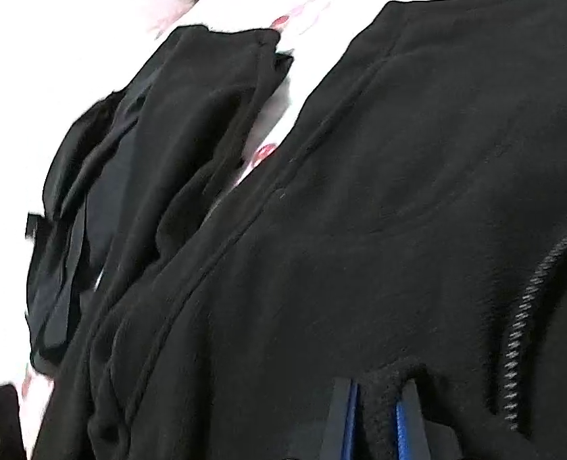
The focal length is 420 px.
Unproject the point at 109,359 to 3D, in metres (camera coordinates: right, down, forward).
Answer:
(-0.104, 0.070, 0.218)

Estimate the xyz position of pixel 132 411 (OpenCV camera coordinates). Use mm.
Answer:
(-83, 90, 192)

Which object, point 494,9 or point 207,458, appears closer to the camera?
point 207,458

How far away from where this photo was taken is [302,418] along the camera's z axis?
5.79 inches

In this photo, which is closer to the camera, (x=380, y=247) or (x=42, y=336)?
(x=380, y=247)

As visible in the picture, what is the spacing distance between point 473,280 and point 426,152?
0.085 m

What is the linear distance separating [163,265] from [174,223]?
0.034 metres

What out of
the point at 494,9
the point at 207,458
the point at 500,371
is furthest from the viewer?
the point at 494,9

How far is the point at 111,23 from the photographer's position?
2084 millimetres

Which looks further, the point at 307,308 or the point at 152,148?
the point at 152,148

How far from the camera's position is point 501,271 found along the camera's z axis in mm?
135

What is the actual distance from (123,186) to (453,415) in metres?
0.360

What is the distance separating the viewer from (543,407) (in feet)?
0.345

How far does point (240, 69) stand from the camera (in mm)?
375

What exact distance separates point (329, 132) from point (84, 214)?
0.907 ft

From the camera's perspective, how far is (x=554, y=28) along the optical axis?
0.204 metres

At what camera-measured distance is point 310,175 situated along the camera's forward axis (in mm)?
241

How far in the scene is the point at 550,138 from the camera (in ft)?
0.518

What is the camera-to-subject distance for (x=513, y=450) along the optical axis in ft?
0.289

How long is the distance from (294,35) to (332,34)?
8.1cm

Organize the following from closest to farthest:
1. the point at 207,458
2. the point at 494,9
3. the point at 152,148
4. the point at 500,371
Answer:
the point at 500,371 < the point at 207,458 < the point at 494,9 < the point at 152,148

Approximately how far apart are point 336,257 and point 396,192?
0.142ft

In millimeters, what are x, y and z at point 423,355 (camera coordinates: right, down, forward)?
(48, 43, 133)
